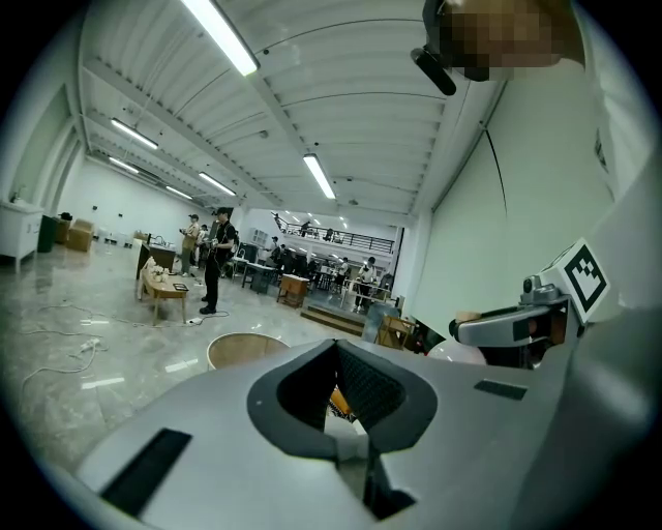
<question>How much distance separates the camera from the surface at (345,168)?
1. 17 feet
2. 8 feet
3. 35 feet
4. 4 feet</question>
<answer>2.</answer>
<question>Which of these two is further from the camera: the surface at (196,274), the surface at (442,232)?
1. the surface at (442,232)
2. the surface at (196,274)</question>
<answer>2.</answer>
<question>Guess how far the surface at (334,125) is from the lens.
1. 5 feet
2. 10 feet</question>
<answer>1.</answer>
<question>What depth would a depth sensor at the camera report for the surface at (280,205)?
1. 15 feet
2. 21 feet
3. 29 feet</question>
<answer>1.</answer>
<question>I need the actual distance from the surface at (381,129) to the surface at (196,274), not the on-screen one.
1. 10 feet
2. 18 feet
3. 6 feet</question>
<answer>2.</answer>
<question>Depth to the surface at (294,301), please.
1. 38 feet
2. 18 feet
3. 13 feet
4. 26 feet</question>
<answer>3.</answer>
